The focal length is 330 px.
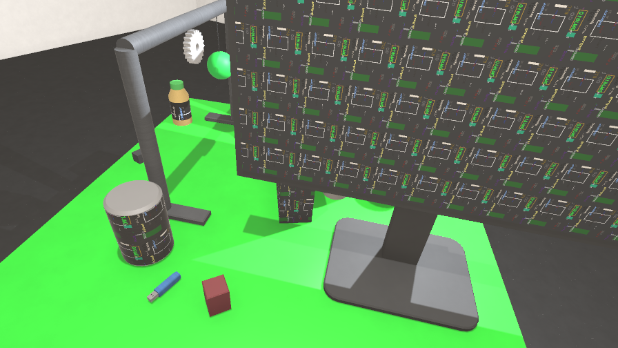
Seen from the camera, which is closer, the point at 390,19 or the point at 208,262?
the point at 390,19

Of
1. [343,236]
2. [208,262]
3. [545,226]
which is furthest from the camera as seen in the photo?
[343,236]

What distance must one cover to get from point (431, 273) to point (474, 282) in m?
0.071

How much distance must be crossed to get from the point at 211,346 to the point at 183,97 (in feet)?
1.909

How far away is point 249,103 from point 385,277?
320 mm

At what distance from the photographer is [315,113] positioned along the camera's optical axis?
0.402 m

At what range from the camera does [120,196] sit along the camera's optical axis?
456 millimetres

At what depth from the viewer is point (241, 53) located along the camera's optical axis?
0.378 meters

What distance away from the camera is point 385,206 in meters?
0.650

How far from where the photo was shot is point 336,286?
19.06 inches

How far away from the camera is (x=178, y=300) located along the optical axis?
45.9 cm

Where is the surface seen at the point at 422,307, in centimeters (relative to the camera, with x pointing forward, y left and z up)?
(46.8, -15.9, -18.7)

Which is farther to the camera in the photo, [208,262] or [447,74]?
[208,262]

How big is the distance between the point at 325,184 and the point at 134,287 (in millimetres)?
304

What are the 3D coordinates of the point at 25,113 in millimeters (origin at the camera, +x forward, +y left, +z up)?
(2059, 1741, 371)

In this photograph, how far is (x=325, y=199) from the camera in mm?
654

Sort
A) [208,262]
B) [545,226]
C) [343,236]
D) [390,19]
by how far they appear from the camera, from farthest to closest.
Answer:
[343,236]
[208,262]
[545,226]
[390,19]

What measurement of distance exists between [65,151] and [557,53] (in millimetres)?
2114

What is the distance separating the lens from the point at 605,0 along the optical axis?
0.285 m

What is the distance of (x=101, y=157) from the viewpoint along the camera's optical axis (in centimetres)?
175.9

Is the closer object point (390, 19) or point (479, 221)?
point (390, 19)

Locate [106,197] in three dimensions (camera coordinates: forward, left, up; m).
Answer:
(0.452, 0.273, -0.032)

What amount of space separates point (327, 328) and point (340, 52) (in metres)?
0.345
